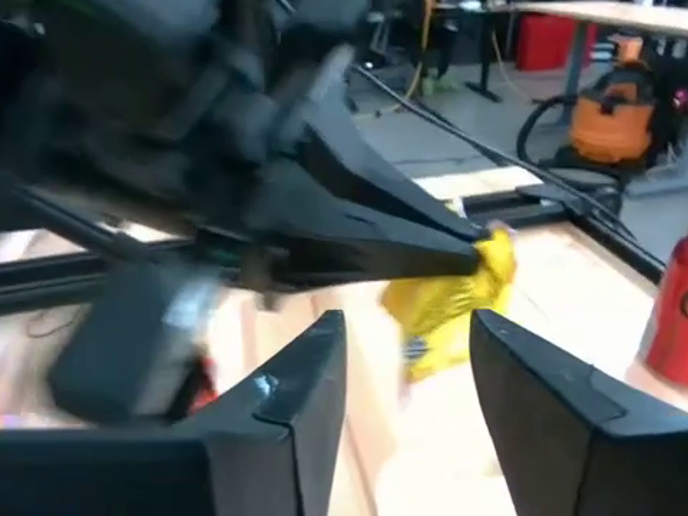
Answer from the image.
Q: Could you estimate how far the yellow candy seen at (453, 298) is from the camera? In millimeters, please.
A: 161 millimeters
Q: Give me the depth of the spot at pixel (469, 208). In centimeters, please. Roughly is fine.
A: 59 centimeters
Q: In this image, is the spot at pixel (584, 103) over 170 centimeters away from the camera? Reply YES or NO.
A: YES
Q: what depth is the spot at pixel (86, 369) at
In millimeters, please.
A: 111 millimeters
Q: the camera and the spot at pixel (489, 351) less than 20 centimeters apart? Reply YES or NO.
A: YES
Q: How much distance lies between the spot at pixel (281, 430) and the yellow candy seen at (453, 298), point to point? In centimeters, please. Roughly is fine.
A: 11 centimeters
